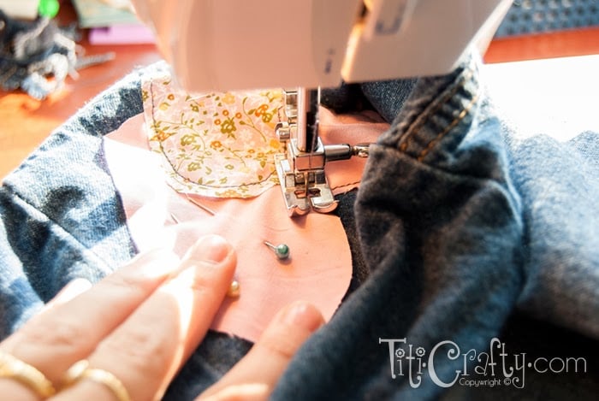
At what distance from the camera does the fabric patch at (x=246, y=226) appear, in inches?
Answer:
9.4 inches
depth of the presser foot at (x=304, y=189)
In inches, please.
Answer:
9.5 inches
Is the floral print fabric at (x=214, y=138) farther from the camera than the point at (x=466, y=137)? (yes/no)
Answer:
Yes
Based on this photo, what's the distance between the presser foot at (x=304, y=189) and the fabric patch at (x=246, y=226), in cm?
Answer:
2.3 centimeters
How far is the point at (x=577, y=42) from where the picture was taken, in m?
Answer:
0.343 meters
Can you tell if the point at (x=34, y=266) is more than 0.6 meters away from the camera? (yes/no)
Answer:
No
